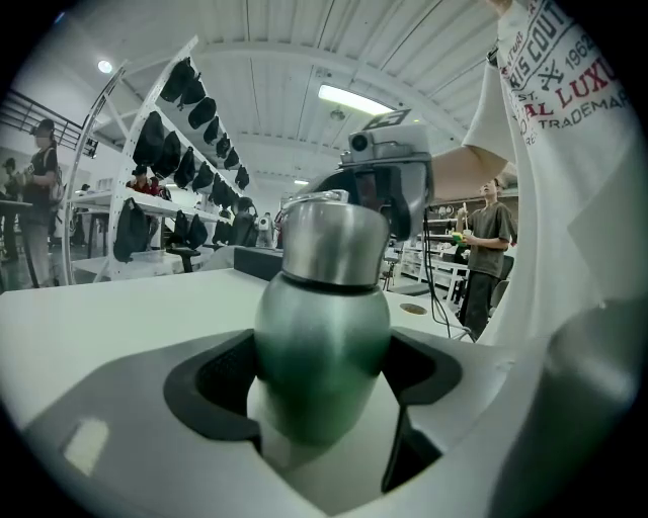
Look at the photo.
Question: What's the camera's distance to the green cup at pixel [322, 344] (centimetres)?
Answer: I'd say 7.1 centimeters.

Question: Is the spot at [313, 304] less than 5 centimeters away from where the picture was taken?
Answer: Nope.

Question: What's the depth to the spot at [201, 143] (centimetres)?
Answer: It's about 90.3 centimeters away.

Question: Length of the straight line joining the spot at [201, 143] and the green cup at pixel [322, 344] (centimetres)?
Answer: I'd say 162.7 centimeters.

